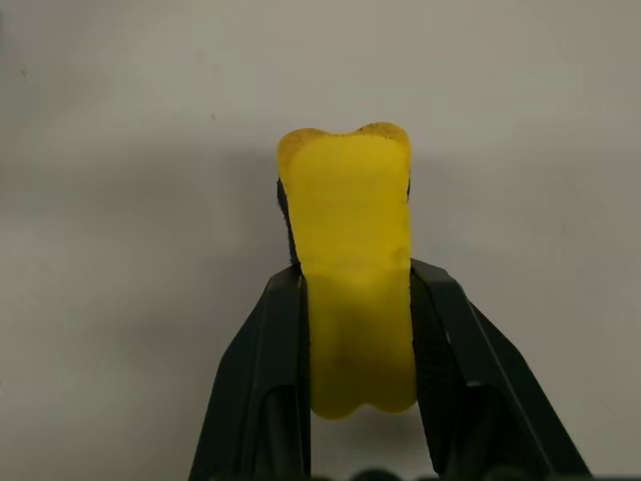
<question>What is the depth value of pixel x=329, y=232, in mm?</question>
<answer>Pixel x=329, y=232 sits about 88 millimeters away.</answer>
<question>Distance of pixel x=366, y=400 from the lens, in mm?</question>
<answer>About 81 millimeters.</answer>
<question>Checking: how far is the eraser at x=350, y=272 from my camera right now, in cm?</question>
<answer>Its depth is about 8.6 centimeters.</answer>
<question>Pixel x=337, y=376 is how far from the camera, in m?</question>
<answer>About 0.081 meters.</answer>
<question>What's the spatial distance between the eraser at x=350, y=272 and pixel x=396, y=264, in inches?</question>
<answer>Approximately 0.4 inches.</answer>
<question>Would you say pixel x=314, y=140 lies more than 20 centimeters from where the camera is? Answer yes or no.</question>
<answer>No.</answer>
